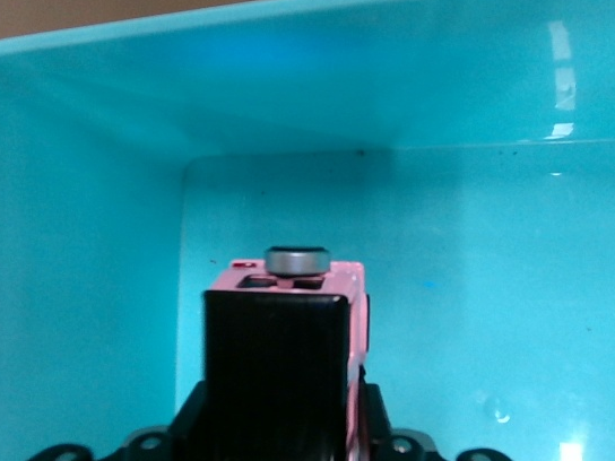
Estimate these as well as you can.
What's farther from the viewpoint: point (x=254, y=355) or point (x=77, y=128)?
Point (x=77, y=128).
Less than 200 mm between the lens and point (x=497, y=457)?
Yes.
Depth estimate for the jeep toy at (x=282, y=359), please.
119 mm.
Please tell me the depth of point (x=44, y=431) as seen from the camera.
146 mm.
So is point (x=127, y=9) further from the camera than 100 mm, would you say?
Yes.
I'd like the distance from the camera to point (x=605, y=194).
170 mm.
